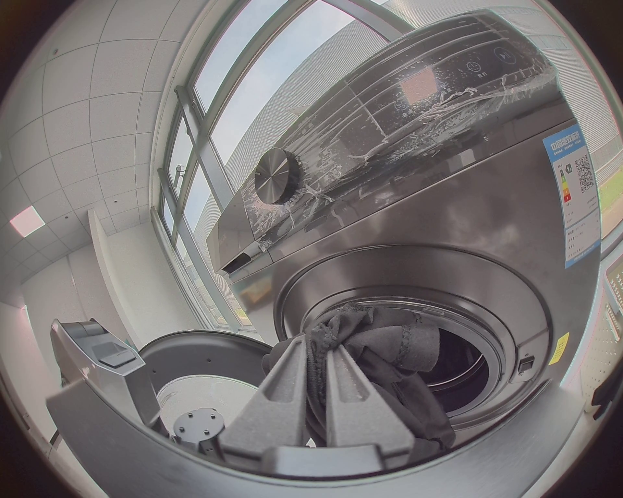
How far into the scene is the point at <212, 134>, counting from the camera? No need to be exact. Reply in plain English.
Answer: Depth: 125 cm.
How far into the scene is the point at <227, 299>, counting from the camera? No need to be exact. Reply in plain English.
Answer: Depth: 221 cm.
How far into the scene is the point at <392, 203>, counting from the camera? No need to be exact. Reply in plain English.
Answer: Depth: 13 cm.
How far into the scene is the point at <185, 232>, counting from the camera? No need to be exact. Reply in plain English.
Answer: Depth: 222 cm.
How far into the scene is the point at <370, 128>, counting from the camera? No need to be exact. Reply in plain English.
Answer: Depth: 11 cm.
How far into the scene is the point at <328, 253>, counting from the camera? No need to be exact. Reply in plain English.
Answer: Depth: 18 cm.
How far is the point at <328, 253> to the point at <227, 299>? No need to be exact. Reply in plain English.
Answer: Close to 248 cm.
